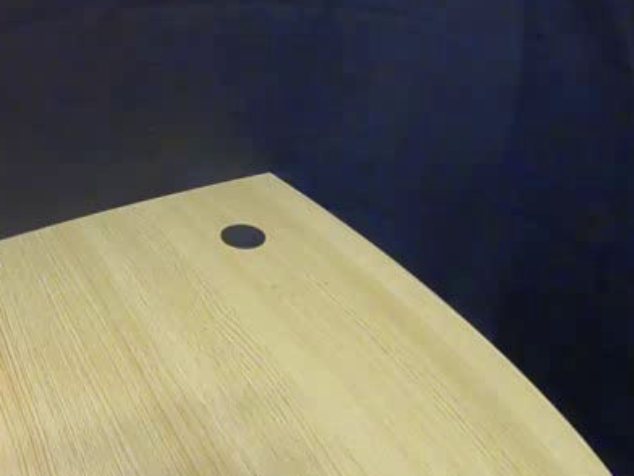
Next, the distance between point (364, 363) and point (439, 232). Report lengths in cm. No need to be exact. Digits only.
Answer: 42
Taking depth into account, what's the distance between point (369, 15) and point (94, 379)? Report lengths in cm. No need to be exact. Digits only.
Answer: 60
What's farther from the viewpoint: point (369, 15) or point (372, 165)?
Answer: point (372, 165)
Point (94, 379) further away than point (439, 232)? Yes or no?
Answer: no
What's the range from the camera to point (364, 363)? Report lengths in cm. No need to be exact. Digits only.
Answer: 45
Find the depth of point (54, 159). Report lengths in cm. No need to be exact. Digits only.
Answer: 54
